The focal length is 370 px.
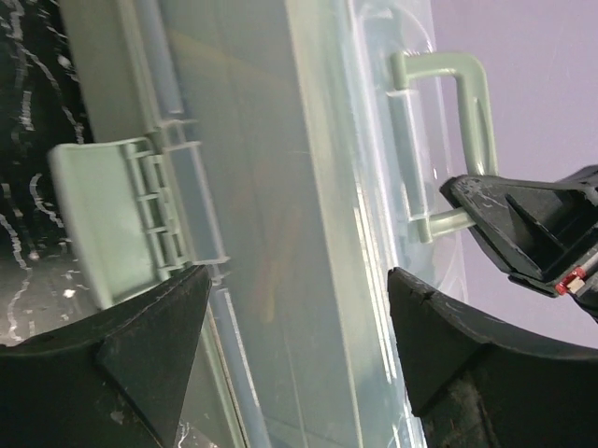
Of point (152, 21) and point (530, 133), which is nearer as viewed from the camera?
point (152, 21)

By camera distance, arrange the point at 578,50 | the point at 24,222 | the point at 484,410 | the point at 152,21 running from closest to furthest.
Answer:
the point at 484,410
the point at 152,21
the point at 24,222
the point at 578,50

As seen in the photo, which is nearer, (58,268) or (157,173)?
(157,173)

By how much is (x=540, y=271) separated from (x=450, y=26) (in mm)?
491

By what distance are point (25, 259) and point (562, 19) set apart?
0.67 meters

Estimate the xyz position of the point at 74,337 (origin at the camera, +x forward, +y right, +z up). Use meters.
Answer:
(0.075, -0.047, -0.023)

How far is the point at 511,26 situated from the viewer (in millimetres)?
525

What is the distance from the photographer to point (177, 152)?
0.657 feet

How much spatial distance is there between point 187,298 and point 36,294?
0.644 ft

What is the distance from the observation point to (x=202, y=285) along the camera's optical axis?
0.463 feet

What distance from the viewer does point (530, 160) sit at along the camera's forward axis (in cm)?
57.1

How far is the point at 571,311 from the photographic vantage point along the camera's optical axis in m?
0.61

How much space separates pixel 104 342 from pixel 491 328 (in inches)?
3.32

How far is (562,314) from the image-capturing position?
618mm

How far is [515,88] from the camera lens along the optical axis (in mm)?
549

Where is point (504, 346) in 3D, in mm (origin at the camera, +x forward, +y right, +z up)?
(68, 39, -23)

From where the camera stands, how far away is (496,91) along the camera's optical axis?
56.4 cm
